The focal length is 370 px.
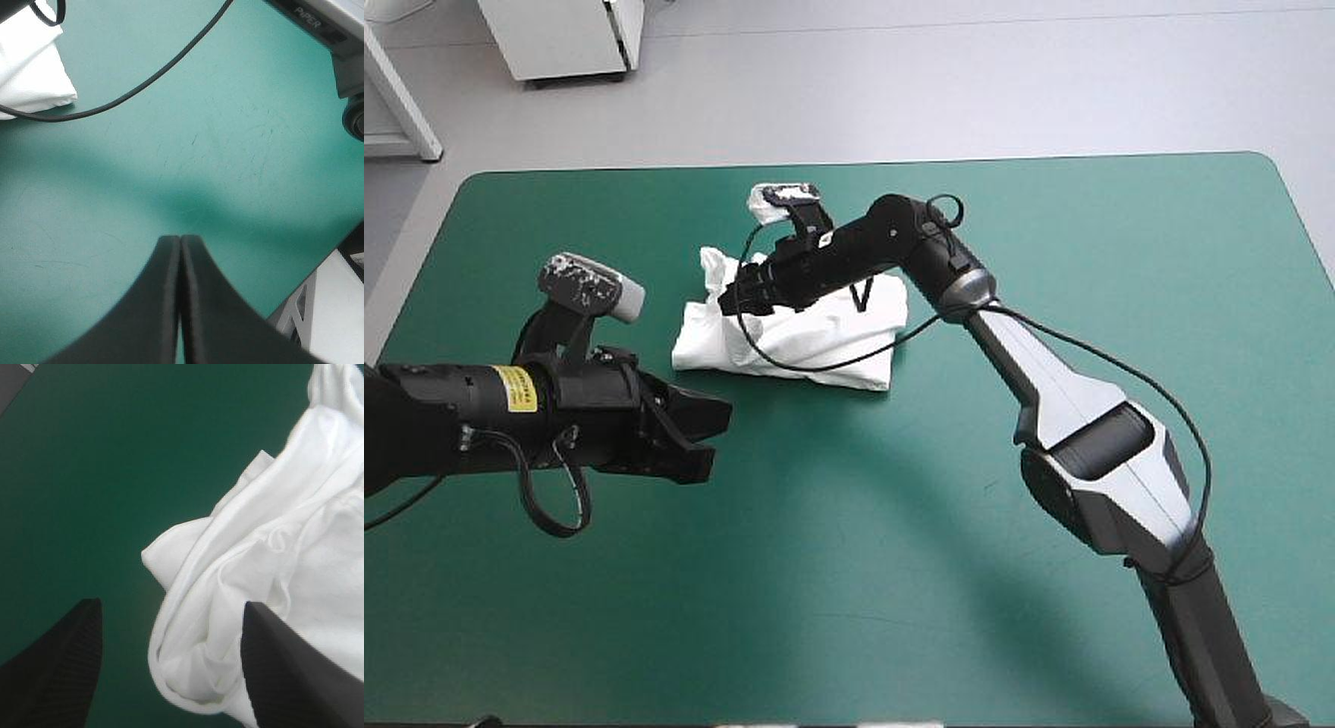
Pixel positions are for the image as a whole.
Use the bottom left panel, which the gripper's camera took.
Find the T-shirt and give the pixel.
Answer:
(335,554)

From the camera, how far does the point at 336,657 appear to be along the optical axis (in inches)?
6.40

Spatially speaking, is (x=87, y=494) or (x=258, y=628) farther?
(x=87, y=494)

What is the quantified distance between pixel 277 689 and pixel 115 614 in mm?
208

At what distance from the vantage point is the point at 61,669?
0.272 ft

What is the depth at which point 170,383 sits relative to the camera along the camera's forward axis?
0.33 metres

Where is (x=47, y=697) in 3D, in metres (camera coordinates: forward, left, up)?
(0.074, 0.026, -0.029)

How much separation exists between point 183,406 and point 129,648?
0.20 meters

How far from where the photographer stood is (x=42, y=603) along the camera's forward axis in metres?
0.33

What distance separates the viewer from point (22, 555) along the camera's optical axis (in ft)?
1.19

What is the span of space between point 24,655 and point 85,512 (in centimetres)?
26.2

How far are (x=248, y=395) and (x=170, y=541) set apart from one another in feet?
0.44

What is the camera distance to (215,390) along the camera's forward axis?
29.9 cm

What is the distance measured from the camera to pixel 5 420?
1.508 feet

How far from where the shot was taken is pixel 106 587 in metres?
0.30

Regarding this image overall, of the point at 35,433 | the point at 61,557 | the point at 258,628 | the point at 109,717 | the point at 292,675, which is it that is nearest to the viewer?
the point at 292,675

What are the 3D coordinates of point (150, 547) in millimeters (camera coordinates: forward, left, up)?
(240, 20, -1)

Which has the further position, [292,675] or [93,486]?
[93,486]
